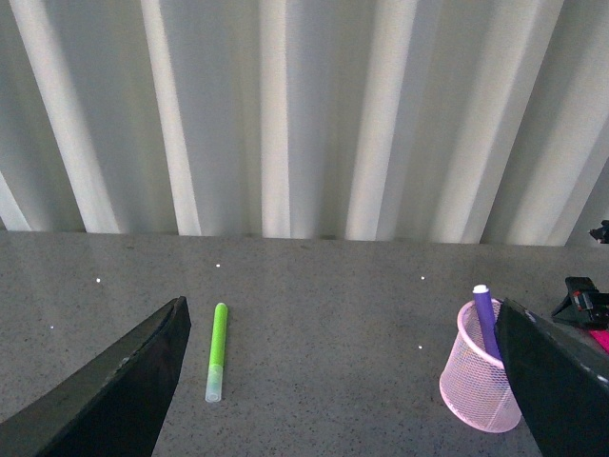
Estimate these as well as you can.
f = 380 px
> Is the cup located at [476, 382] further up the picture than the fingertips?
No.
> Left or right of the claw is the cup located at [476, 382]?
right
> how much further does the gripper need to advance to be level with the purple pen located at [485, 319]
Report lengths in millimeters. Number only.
204
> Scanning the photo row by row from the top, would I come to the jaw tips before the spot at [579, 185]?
No.
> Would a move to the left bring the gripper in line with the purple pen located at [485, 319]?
No.
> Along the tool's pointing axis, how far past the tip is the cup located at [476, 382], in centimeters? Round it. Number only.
16
